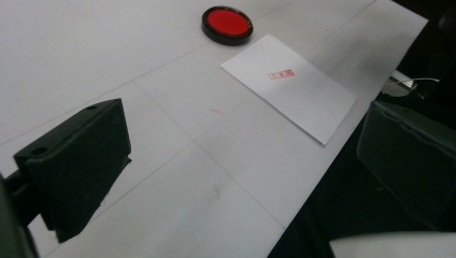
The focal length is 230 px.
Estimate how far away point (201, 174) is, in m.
0.20
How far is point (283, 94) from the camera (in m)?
0.27
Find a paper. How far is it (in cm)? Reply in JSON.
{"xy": [308, 97], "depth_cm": 27.8}
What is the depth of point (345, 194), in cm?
25.1
